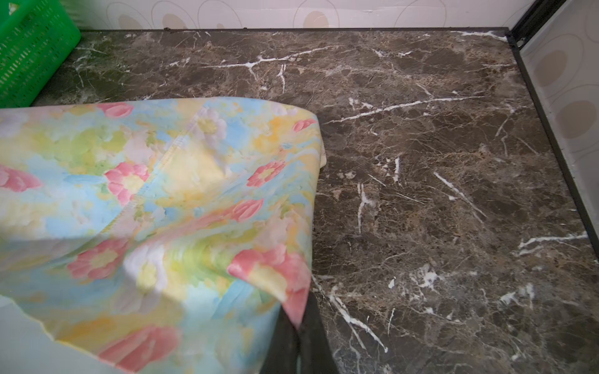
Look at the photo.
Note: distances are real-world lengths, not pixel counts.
Euclidean distance the spot at pixel (88, 15) to the spot at pixel (267, 18) = 43 cm
the spot at pixel (372, 242) distance from lens = 28 cm
the spot at pixel (426, 107) observed depth = 36 cm
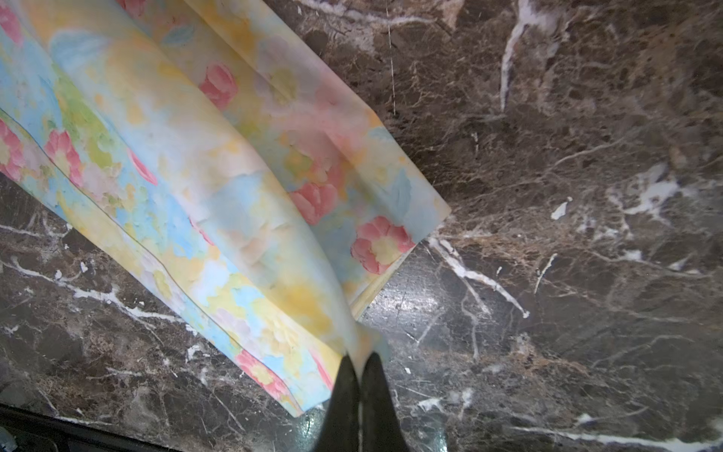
Euclidean distance the spot at pixel (70, 274) to the table at (548, 196) = 43 cm
the table at (548, 196) distance from lens = 16 cm
the spot at pixel (389, 176) observed depth = 15 cm
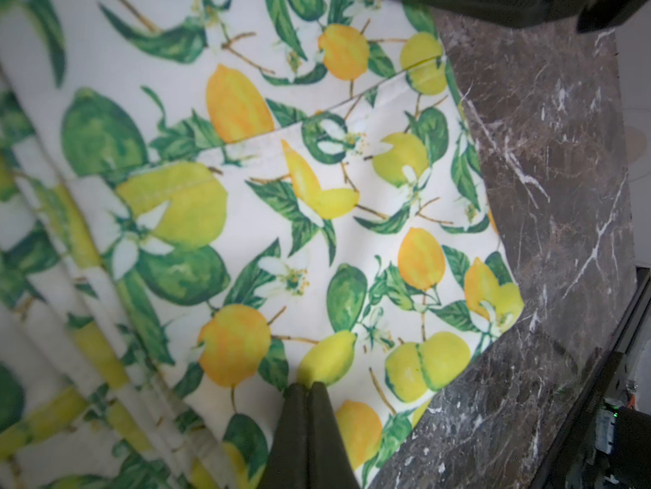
Euclidean distance the spot at pixel (440, 77) to the lemon cloth at (339, 253) = 9 cm
the spot at pixel (312, 75) distance from lens = 9 cm
the spot at pixel (413, 467) observed depth = 15 cm
